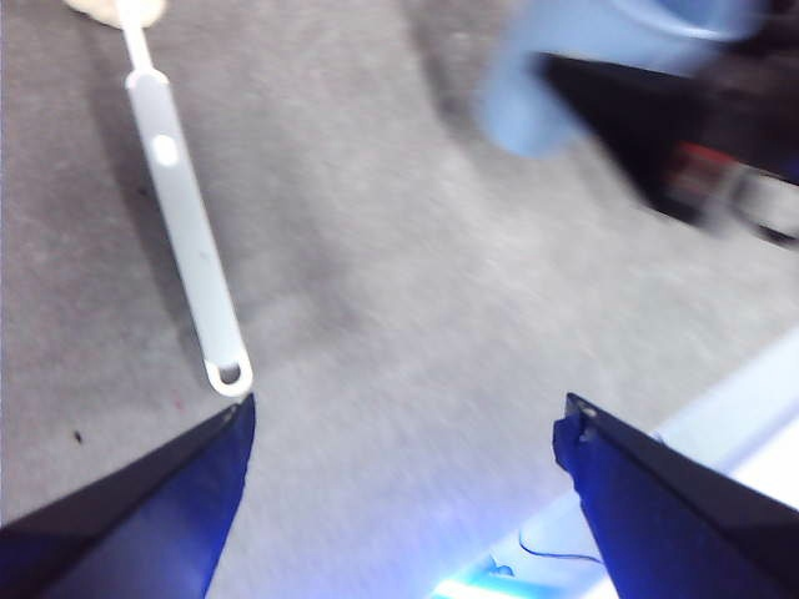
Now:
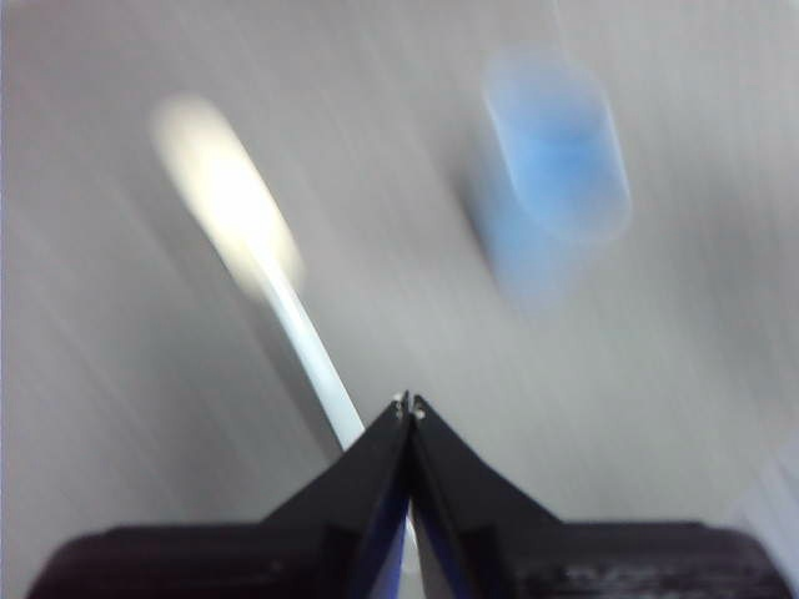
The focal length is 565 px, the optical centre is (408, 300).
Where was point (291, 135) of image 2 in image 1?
out of view
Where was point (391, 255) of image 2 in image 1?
[312, 66]
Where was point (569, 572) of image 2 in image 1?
on the gripper
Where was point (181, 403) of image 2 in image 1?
out of view
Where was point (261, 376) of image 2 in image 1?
[94, 185]
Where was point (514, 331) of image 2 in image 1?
[442, 209]
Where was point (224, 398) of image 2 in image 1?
[32, 203]
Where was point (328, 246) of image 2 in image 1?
[227, 26]
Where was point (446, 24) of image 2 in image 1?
out of view
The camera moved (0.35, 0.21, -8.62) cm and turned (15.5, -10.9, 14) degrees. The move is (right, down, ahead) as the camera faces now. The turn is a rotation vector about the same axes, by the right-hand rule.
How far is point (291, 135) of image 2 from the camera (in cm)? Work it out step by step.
In image 1: out of view, so can't triangulate
Depth by eye ≈ 51.4 cm
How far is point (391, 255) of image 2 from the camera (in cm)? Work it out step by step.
In image 1: (312, 66)
Lens distortion: small
With the camera's turn undone = (312, 66) rotated by (-15.5, 10.9, -14) degrees = (391, 247)
Parallax in y = 247 - 255 = -8 px, too small to triangulate
Depth by eye ≈ 45.5 cm
